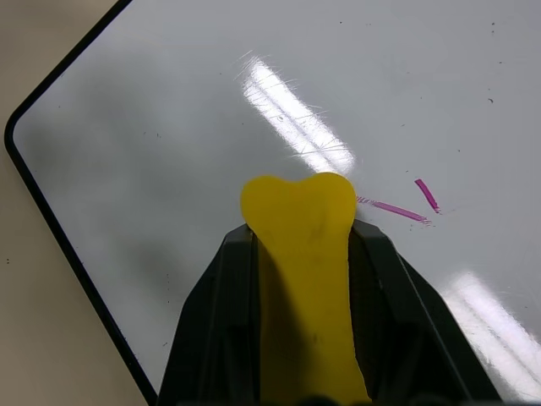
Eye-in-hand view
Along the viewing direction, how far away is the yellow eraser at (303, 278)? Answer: The camera sees the yellow eraser at (303, 278) at a depth of 8.7 cm.
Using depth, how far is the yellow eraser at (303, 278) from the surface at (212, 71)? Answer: The yellow eraser at (303, 278) and the surface at (212, 71) sit about 9.1 cm from each other.
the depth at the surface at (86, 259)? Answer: Seen from the camera, the surface at (86, 259) lies at a depth of 13.1 cm.
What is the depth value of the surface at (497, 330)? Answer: The depth of the surface at (497, 330) is 9.9 cm.
